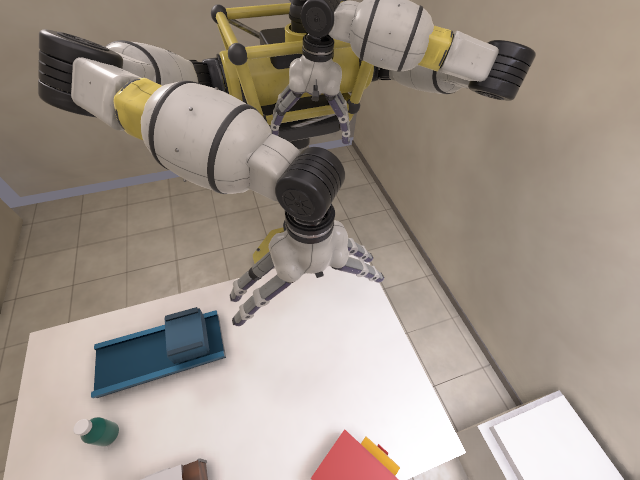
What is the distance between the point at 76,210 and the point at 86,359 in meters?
1.814

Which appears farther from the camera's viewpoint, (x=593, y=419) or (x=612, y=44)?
(x=593, y=419)

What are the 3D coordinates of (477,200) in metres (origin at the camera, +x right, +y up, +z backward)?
(0.768, 0.193, -1.599)

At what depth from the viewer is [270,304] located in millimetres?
1089

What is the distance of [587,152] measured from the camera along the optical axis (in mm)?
1069

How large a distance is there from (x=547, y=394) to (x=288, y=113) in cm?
163.2

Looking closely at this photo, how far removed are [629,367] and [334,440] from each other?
1.038 m

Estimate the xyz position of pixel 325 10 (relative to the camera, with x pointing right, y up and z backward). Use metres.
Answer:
(0.013, 0.533, -0.762)

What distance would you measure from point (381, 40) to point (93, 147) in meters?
2.310

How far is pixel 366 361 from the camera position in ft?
3.247

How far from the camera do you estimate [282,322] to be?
1053mm

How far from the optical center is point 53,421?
2.832ft

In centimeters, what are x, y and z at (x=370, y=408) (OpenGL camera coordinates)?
(14.1, -46.9, -91.3)

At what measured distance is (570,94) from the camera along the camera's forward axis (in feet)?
3.530

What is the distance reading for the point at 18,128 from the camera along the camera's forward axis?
2041 millimetres

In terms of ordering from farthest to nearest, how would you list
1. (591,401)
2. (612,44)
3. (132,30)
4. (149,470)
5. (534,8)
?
(132,30), (591,401), (534,8), (612,44), (149,470)

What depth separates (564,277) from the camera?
4.114 ft

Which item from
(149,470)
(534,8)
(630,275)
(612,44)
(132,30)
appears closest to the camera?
(149,470)

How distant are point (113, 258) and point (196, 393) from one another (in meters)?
1.570

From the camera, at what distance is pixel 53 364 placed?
948 mm

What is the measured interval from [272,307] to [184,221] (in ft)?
4.943

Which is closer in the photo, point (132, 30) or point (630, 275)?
point (630, 275)

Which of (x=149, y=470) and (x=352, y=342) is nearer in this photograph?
(x=149, y=470)
